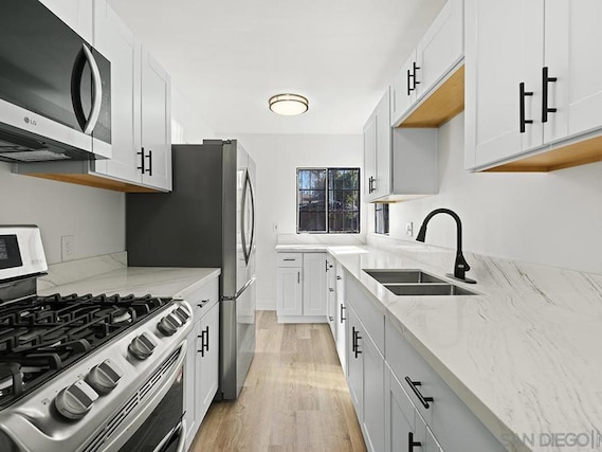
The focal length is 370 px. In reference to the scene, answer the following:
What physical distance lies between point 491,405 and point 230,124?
470cm

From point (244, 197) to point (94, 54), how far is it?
143cm

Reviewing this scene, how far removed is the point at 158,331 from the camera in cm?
116

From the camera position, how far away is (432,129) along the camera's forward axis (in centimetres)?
264

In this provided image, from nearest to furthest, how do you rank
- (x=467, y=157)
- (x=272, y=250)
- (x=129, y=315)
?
(x=129, y=315) < (x=467, y=157) < (x=272, y=250)

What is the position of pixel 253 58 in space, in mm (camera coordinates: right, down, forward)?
(-379, -1330, 2934)

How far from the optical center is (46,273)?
4.96ft

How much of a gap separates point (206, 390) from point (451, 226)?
71.0 inches

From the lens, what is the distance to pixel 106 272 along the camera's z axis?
7.13 feet

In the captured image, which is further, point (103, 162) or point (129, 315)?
point (103, 162)

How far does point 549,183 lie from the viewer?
4.75 ft

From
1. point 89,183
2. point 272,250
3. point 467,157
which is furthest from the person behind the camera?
point 272,250

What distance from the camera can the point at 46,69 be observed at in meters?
1.12

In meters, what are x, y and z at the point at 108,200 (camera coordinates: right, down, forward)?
(-1.18, -0.16, 2.26)

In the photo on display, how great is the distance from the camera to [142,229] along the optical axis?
246cm

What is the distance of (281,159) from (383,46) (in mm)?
2738

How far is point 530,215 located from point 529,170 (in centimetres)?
21

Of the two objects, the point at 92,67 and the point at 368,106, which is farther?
the point at 368,106

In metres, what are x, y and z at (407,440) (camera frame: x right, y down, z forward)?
(0.32, 0.64, 1.11)

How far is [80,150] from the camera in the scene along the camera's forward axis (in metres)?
1.30

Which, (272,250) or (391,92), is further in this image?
(272,250)

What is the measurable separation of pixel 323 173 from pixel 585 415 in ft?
16.1

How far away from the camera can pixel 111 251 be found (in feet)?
7.50
